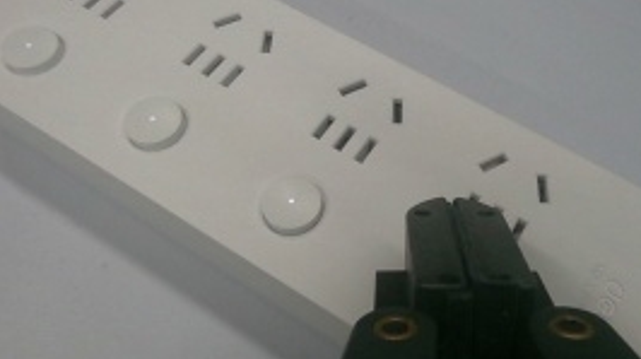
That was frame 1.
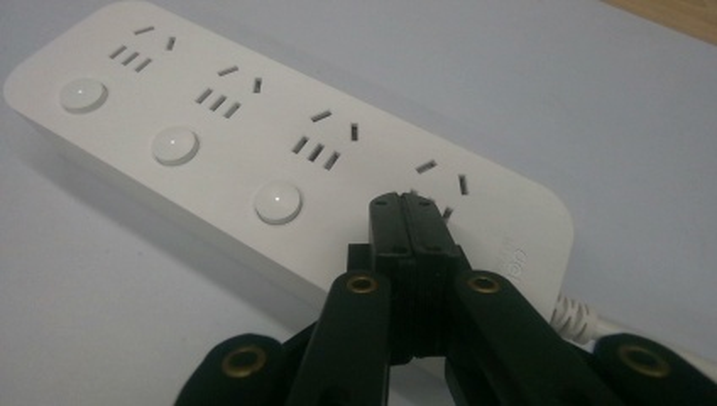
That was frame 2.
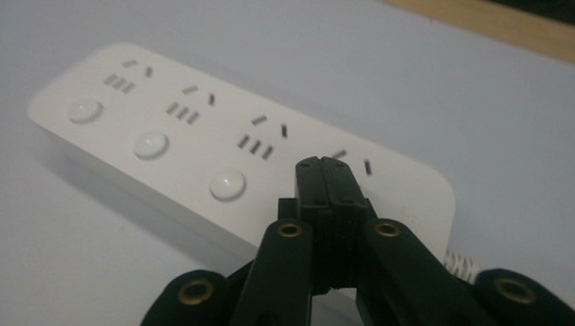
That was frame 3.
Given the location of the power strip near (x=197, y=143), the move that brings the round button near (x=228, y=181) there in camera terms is 1.6 centimeters left, 1.7 centimeters up and 1.1 centimeters forward.
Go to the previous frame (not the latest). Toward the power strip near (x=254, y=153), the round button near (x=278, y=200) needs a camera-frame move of 1.0 centimeters left, 1.6 centimeters up and 0.9 centimeters forward.
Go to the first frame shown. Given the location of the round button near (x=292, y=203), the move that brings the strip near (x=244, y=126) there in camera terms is 1.4 centimeters right, 1.9 centimeters down and 0.9 centimeters back.
